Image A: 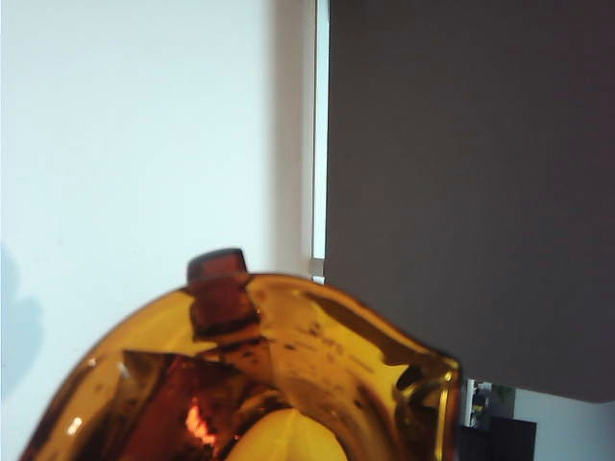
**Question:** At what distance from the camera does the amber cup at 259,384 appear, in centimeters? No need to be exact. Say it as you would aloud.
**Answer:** Nine centimetres.

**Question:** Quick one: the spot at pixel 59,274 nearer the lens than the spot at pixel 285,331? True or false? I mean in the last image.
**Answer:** False.

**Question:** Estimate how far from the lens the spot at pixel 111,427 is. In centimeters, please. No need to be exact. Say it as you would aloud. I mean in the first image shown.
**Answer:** Seven centimetres.

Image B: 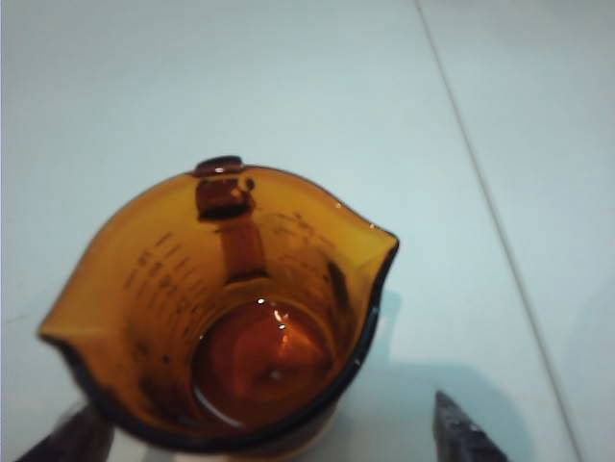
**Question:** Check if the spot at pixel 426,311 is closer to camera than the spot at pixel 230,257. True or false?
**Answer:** False.

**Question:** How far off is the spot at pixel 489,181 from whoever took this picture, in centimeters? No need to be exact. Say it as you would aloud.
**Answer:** Seventeen centimetres.

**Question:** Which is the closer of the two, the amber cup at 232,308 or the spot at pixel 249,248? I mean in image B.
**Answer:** The spot at pixel 249,248.

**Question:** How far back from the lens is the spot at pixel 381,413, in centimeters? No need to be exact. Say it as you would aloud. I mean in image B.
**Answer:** Thirteen centimetres.

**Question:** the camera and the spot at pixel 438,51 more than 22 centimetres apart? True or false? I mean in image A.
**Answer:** True.

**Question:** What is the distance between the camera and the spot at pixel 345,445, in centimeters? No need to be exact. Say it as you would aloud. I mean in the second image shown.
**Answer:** Twelve centimetres.

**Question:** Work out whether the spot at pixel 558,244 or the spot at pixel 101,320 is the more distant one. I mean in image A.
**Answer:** The spot at pixel 558,244.

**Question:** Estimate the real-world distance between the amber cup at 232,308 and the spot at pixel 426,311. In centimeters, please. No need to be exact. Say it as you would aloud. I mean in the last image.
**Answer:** Six centimetres.

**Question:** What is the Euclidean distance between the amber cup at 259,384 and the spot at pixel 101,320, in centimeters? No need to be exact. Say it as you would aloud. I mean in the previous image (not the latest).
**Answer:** Twenty-two centimetres.

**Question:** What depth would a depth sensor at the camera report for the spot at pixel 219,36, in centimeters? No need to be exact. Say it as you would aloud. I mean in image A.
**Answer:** Thirty-six centimetres.

